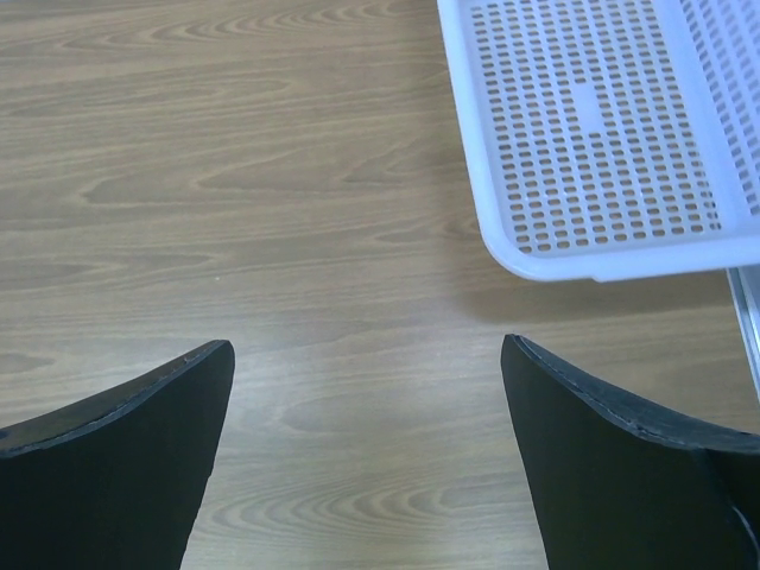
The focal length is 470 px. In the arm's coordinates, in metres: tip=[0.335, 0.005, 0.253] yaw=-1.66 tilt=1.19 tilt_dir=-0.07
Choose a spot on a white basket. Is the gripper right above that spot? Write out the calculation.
White basket: pixel (608, 113)
Where the gripper would land: (394, 403)
Error right in the image ≈ 0.198 m
Error up in the image ≈ 0.248 m
Image right, in the arm's axes = (cos(yaw), sin(yaw)) = (cos(-1.66), sin(-1.66)) = (-0.089, -0.996)
Image up, in the arm's axes = (-sin(yaw), cos(yaw)) = (0.996, -0.089)
Move = error right × image right + error up × image up = 0.198 × (-0.089, -0.996) + 0.248 × (0.996, -0.089) = (0.229, -0.219) m
New position = tip + move = (0.335, 0.005) + (0.229, -0.219) = (0.564, -0.214) m
Distance to move = √(0.229² + (-0.219)²) = 0.317 m
Lined up (within 0.02 m)? 0.317 ≥ 0.02, so no
